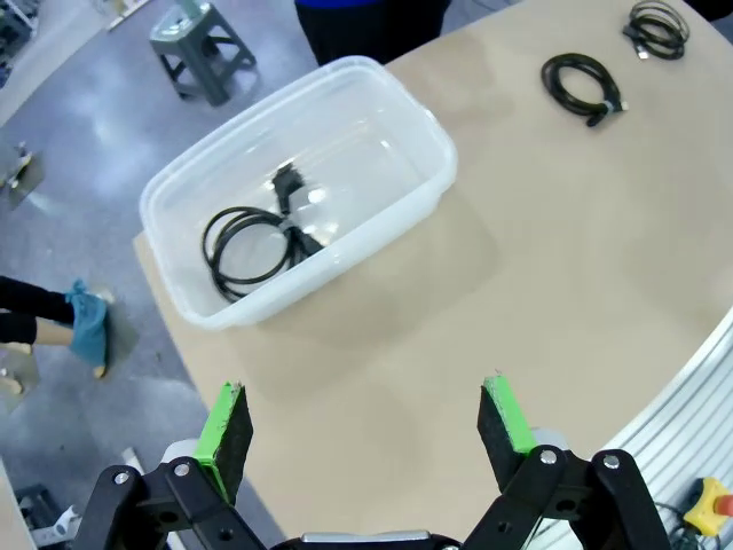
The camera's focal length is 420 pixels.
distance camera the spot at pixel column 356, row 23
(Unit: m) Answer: Looks like 0.707 m.
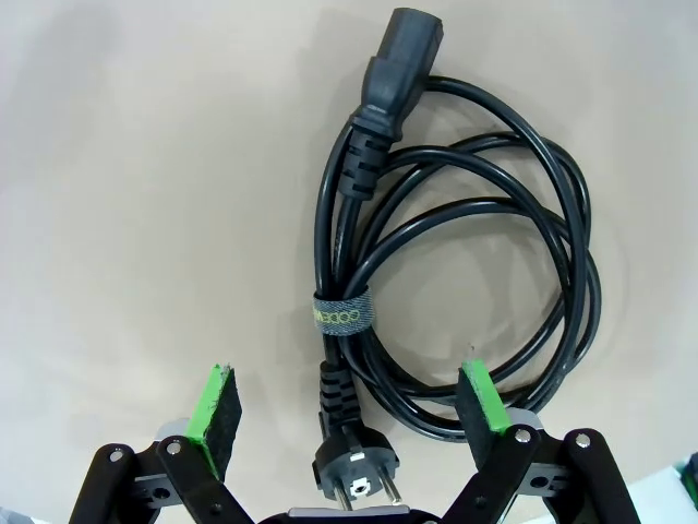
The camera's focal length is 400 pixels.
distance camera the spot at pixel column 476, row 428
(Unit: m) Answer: Looks like 0.114 m.
